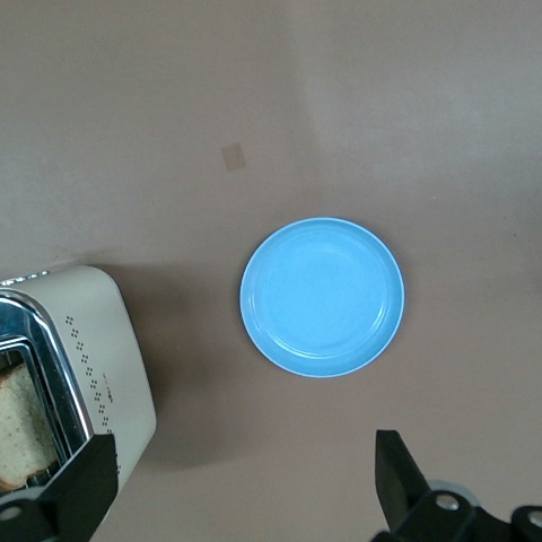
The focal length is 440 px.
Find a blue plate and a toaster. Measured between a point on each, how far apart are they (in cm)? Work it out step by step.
Blue plate: pixel (323, 296), depth ≈ 54.8 cm
Toaster: pixel (105, 339), depth ≈ 46.7 cm
Offset across the image ≈ 24.5 cm
Depth offset = 54.8 − 46.7 = 8.1 cm
Distance = √(offset across the image² + depth offset²) = √(24.5² + 8.1²) = 25.8 cm
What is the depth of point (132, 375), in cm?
50.8
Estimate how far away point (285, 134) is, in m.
0.524
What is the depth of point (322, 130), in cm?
52.2
